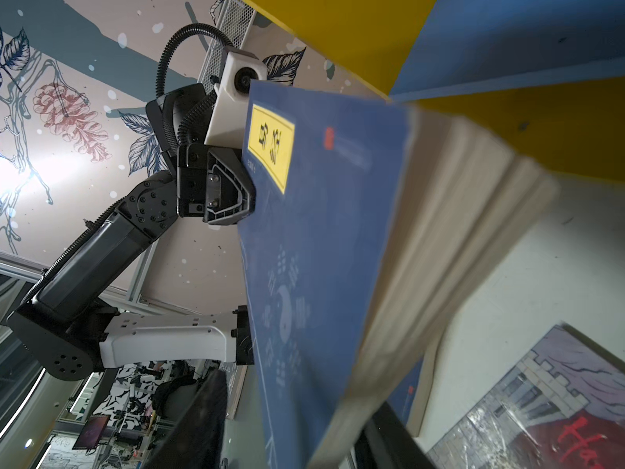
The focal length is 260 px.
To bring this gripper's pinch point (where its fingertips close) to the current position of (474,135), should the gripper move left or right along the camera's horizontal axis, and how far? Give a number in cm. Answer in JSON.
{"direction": "right", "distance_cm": 4.1}

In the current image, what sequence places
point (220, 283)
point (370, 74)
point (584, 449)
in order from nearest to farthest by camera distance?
point (584, 449)
point (370, 74)
point (220, 283)

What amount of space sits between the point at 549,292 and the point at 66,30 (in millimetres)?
829

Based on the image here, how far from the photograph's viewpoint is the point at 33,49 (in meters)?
0.466

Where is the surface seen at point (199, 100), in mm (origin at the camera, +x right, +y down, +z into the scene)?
(-125, -139, 278)

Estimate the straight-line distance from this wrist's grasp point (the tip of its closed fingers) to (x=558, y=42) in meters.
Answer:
0.188

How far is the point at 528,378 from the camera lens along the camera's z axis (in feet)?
0.706

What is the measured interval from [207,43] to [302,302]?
25.03 inches

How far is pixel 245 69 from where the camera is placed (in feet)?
0.699

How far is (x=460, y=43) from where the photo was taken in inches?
7.78

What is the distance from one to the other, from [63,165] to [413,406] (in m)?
0.788

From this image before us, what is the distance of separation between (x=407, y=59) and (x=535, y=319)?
0.239 meters

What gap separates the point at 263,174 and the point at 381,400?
12.6cm

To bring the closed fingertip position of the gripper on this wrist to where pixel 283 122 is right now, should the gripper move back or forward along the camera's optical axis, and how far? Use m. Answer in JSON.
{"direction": "forward", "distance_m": 0.032}

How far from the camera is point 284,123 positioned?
12.7cm

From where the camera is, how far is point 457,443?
0.240 meters

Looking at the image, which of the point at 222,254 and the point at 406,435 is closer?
the point at 406,435

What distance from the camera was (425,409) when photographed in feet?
0.908

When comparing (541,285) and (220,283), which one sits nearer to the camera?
(541,285)

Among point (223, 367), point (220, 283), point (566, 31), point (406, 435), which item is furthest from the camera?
point (223, 367)

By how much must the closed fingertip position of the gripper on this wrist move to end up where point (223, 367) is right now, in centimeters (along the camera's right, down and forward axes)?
(-30.8, 38.9, 81.5)

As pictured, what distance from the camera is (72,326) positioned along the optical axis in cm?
33.5

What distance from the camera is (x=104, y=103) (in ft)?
1.732

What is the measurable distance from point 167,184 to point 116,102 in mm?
417

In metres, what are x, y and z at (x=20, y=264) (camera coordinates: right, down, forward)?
(-0.734, 0.071, 0.593)

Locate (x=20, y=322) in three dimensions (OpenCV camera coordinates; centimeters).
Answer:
(-36.4, 10.2, 29.5)

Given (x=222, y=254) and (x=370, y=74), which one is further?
(x=222, y=254)
